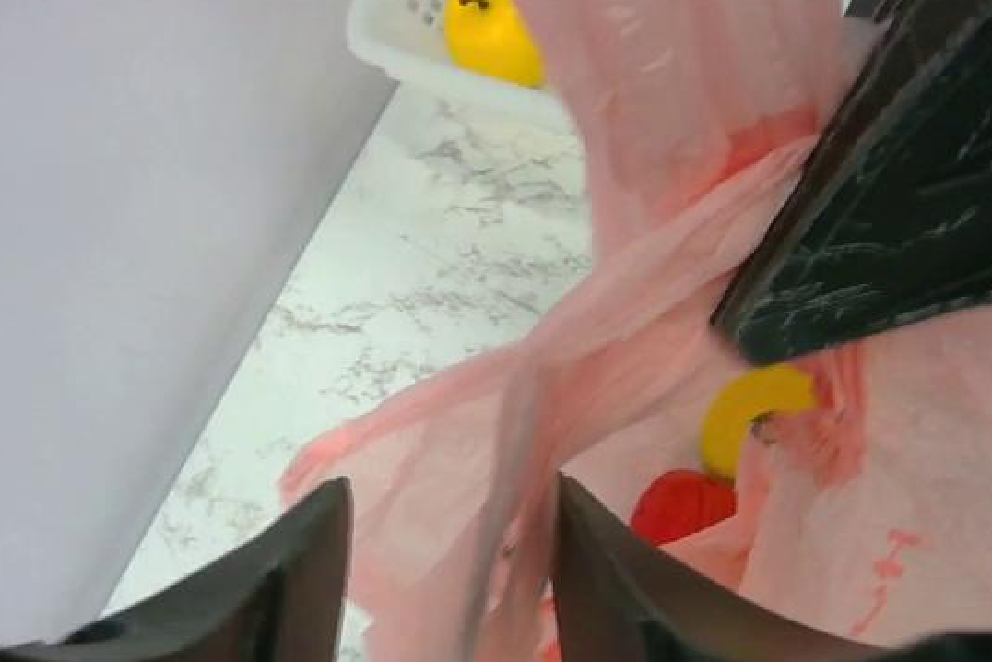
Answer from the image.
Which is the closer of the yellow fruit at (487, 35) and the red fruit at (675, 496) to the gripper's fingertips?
red fruit
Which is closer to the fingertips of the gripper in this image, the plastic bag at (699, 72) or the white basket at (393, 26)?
plastic bag
